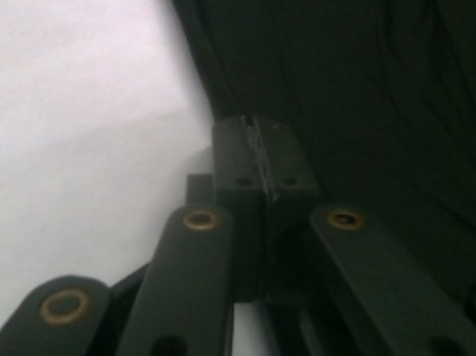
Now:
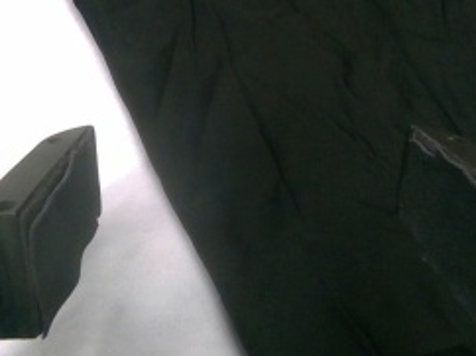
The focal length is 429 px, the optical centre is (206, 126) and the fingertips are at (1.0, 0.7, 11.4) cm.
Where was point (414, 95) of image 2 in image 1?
[443, 67]
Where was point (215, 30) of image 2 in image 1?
out of view
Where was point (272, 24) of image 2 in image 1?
out of view
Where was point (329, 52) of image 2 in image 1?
[374, 0]
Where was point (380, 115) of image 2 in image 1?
[410, 76]
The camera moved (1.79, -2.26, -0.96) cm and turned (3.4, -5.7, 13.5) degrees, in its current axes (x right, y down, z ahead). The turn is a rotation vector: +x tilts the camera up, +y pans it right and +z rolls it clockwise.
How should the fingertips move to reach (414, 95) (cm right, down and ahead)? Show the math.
Same point in image 1: (443, 67)
Lens distortion: small
Without the rotation = (443, 67) rotated by (-3.4, 5.7, -13.5) degrees = (480, 28)
Shift in y = 28 - 95 = -67 px
Pixels from centre = 28 - 126 = -98 px
Depth = (focal length × move down - pixels from centre × move ahead) / shift = (429 × (-2.26) - (-98) × (-0.96)) / (-67) = (-969.54 - 94.08) / (-67) = -1063.62 / (-67) = 15.9 cm
Right of the camera = (x - centre x) × depth / focal length = (414 - 206) × 15.9 / 429 = 7.7 cm
Down from the camera = (y - centre y) × depth / focal length = (95 - 126) × 15.9 / 429 = -1.1 cm
Offset = (right, down, depth) - fingertips = (7.7, -1.1, 15.9) - (1.0, 0.7, 11.4) = (6.7, -1.8, 4.5) cm
Would closing now pinch that exact spot? no
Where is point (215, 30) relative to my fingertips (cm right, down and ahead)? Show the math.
Same point in image 1: out of view, so can't triangulate
Depth by eye ≈ 15.0 cm
Right of the camera = (x - centre x) × depth / focal length = (215 - 206) × 15.0 / 429 = 0.3 cm
Down from the camera = (y - centre y) × depth / focal length = (30 - 126) × 15.0 / 429 = -3.4 cm
Offset = (right, down, depth) - fingertips = (0.3, -3.4, 15.0) - (1.0, 0.7, 11.4) = (-0.7, -4.1, 3.6) cm
Would closing now pinch that exact spot? no
